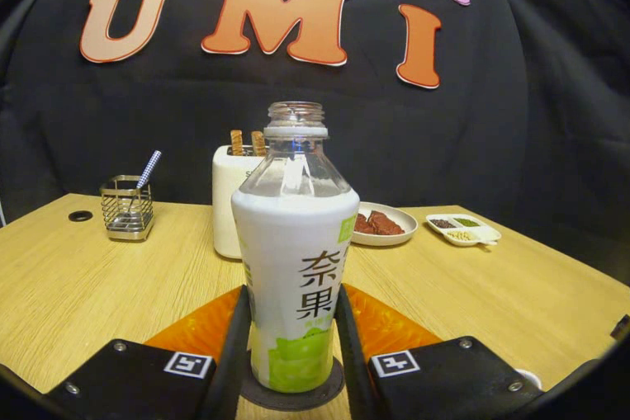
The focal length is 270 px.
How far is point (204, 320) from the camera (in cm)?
10.1
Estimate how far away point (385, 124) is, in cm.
64.9
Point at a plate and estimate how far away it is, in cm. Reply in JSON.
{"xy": [483, 231], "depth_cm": 46.6}
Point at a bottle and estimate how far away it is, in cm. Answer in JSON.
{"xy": [296, 202], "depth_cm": 9.5}
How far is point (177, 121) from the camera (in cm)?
55.6
